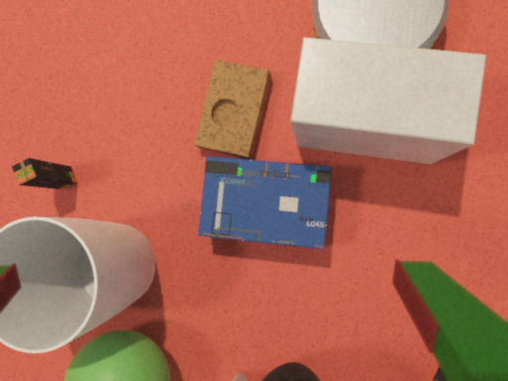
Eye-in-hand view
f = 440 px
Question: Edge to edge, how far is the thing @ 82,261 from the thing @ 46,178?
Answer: 4 centimeters

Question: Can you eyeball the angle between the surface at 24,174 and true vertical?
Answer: 89°

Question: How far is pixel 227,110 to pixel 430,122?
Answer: 14 centimeters

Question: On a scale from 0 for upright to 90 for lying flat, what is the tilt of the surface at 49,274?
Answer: 4°

